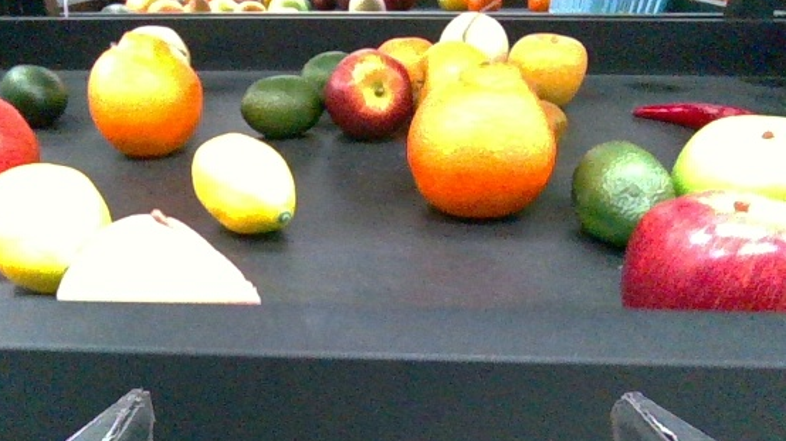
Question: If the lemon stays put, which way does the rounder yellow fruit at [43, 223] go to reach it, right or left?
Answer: right

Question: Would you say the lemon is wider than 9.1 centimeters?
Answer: nope

